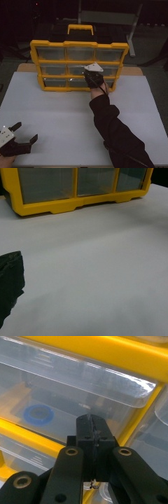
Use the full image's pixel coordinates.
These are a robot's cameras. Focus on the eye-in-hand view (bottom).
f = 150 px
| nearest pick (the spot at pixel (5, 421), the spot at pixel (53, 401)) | the spot at pixel (53, 401) |
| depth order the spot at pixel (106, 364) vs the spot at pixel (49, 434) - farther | the spot at pixel (49, 434) |
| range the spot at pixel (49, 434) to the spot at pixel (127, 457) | 3.1 inches |
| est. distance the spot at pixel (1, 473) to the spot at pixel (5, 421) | 3.9 inches |
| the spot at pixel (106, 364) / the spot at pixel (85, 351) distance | 0.5 inches |
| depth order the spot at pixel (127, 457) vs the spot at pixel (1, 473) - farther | the spot at pixel (1, 473) |
